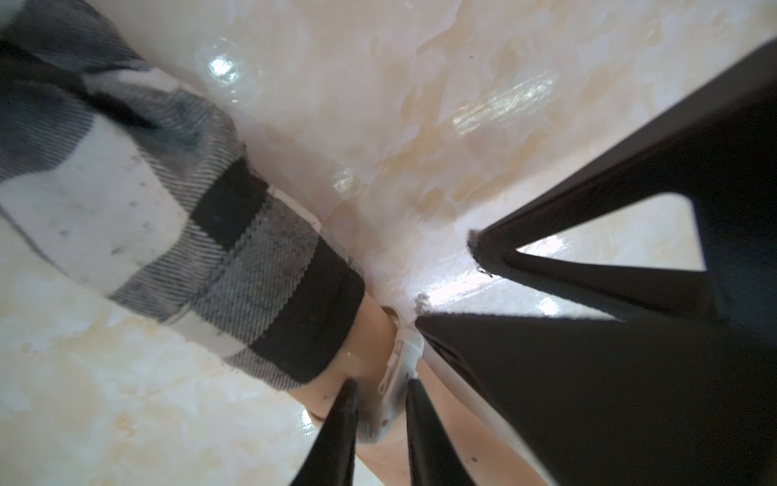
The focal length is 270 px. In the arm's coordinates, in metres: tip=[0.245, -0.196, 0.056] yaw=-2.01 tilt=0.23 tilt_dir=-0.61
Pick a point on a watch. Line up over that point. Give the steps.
Watch: pixel (398, 366)
Spot straight below the gripper: (385, 384)
Gap right in the image ~ 0.005 m
Gap up in the image ~ 0.003 m
Image right, in the arm's axes = (cos(yaw), sin(yaw)) = (cos(-2.01), sin(-2.01)) = (-0.425, -0.905)
Image up, in the arm's axes = (-sin(yaw), cos(yaw)) = (0.905, -0.425)
Move = gap right * image right + gap up * image up = 0.005 * (-0.425, -0.905) + 0.003 * (0.905, -0.425) = (0.001, -0.006) m
Target = tip + move = (0.245, -0.196) + (0.001, -0.006) = (0.246, -0.202) m
Length of the move = sqrt(0.001**2 + (-0.006)**2) = 0.006 m
Already lined up (within 0.02 m)? 0.006 < 0.02, so yes
